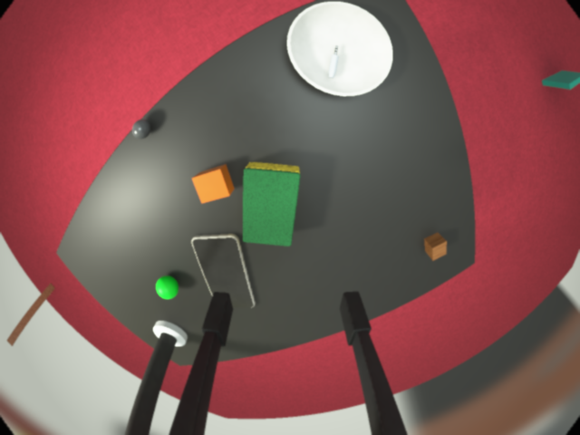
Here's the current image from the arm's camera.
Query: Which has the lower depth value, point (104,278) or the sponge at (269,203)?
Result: The sponge at (269,203).
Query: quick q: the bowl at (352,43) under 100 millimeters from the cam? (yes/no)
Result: No.
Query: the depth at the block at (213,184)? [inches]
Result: 9.8 inches.
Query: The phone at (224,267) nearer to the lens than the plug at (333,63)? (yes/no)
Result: No.
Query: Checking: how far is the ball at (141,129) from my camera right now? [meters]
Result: 0.214 meters.
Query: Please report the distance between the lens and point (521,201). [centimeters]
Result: 102.0 centimeters.
